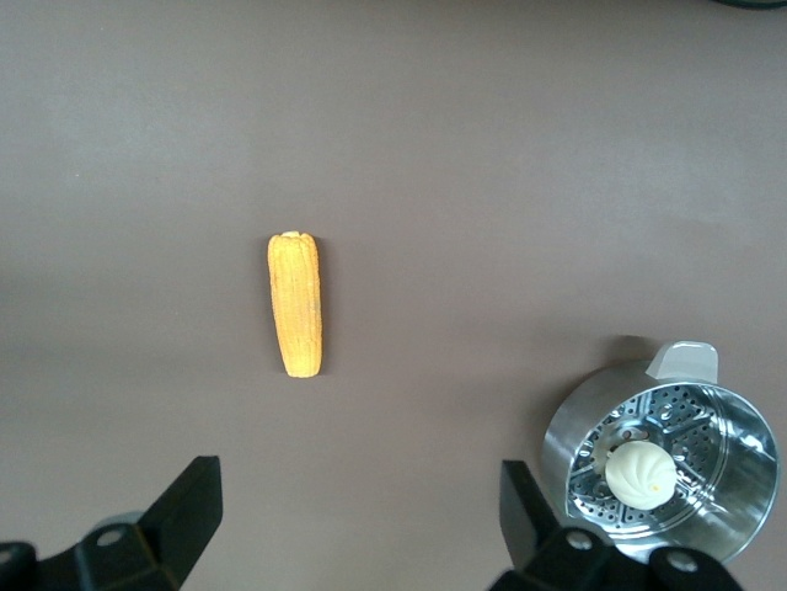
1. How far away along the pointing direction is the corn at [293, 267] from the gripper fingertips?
roughly 326 millimeters
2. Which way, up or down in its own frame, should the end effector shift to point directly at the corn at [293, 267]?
up
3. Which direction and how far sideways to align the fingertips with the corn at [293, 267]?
90 millimeters to the left
